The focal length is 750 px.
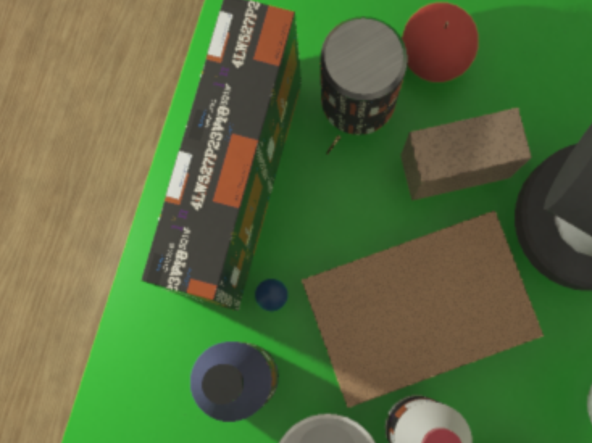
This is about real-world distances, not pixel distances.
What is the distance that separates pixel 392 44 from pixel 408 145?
0.298ft

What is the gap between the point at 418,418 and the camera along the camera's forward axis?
57.6 centimetres

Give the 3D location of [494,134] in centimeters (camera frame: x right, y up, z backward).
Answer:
(17.4, 7.6, -65.4)

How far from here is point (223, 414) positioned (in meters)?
0.583

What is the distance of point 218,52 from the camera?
594mm

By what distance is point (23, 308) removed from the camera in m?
1.429

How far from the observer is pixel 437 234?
2.296ft

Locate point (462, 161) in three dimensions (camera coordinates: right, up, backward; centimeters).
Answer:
(14.5, 5.2, -65.1)

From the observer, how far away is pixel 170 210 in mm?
574

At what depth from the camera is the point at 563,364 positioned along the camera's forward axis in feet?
2.279

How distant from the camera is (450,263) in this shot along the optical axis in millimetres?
695

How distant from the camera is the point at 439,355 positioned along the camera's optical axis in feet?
2.232

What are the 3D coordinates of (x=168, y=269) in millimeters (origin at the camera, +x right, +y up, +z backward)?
(-96, -37, -566)

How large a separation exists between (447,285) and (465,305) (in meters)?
0.024
